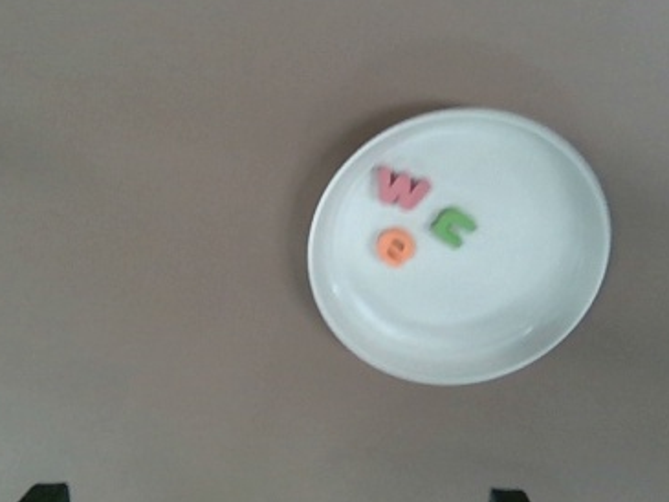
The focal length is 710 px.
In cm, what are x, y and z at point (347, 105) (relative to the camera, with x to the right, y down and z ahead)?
(0.8, -9.3, 45.3)

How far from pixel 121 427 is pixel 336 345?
0.187 meters

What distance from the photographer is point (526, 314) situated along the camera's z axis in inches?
19.80

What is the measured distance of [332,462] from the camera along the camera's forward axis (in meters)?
0.571

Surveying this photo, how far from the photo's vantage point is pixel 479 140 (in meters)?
0.453

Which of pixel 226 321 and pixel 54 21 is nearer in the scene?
pixel 54 21

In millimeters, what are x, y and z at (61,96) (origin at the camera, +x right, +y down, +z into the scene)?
(-175, -99, 452)

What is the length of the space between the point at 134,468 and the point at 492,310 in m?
0.314

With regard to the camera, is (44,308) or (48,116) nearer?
(48,116)

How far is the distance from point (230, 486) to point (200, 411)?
77mm

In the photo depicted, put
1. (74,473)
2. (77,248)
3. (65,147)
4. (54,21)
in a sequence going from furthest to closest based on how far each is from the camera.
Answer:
(74,473)
(77,248)
(65,147)
(54,21)

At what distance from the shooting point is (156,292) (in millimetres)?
510

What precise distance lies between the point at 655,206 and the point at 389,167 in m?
0.183

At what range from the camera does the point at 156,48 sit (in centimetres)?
43.9

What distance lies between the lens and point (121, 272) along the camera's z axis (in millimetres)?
504

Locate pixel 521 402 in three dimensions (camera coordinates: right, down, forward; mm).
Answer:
(143, 116, 544)

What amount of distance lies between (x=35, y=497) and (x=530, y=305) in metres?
0.414

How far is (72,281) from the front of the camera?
19.98 inches

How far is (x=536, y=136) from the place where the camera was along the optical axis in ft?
1.448

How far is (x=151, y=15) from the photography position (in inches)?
16.99

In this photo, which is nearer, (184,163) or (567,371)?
(184,163)

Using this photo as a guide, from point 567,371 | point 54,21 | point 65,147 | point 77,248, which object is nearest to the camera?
point 54,21

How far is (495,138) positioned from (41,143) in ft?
0.973
